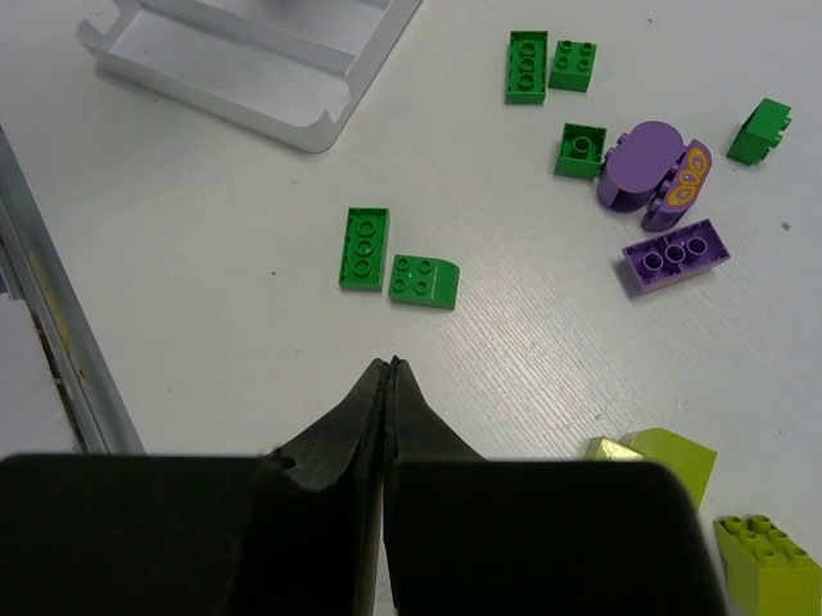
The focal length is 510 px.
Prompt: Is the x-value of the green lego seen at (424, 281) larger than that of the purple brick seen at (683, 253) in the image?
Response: no

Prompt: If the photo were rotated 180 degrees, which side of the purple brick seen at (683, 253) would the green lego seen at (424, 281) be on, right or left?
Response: right

